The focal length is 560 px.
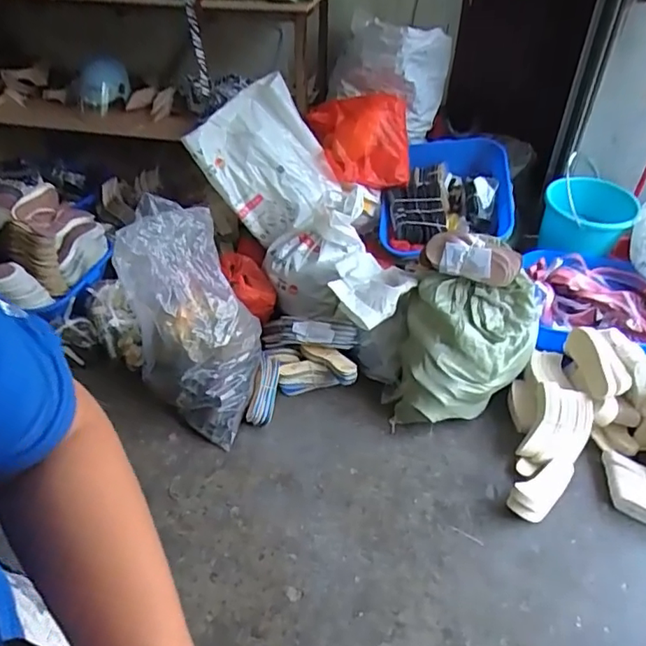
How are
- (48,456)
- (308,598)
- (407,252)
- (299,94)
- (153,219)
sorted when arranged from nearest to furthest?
(48,456), (308,598), (153,219), (407,252), (299,94)

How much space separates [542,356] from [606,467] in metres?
0.411

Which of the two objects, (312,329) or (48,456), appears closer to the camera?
(48,456)

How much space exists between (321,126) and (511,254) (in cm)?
106.5

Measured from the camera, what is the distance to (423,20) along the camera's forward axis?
2.036 meters

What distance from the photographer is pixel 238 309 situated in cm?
165.7

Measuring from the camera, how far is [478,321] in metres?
1.637

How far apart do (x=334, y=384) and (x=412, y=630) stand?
779 mm

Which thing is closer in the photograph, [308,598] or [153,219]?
[308,598]

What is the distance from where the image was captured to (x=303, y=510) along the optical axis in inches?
59.60

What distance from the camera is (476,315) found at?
1.650 metres

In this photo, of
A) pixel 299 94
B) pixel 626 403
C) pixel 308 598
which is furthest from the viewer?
pixel 299 94

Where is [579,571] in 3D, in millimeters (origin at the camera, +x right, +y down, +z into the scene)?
(650, 630, 1408)

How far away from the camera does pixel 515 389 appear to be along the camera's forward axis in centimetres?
179.7

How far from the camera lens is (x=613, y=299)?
2.125m

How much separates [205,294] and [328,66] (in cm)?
161.9

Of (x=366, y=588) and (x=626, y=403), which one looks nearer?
(x=366, y=588)

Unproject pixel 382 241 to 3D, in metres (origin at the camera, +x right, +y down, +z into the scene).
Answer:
(0.255, -0.348, 2.370)

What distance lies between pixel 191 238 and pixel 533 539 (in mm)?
1259

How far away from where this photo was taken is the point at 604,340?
174.8cm

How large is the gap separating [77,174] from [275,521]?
6.506 ft

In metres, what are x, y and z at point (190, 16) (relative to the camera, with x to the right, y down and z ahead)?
(-0.506, -1.170, 2.120)

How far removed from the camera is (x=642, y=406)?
5.468ft
